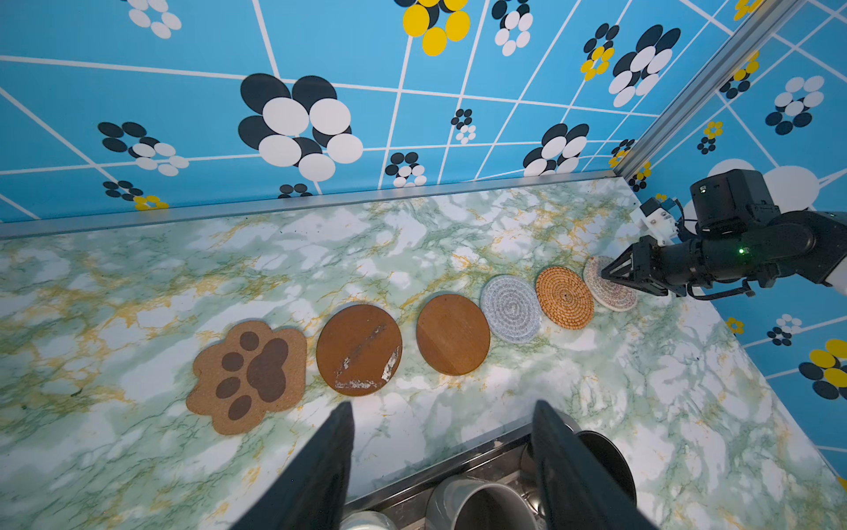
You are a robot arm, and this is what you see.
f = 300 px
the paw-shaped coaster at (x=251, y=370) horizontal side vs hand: left
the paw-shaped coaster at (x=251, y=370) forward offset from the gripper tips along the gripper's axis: 20 centimeters
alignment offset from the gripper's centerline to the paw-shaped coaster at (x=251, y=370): left by 22 centimeters, then down by 20 centimeters
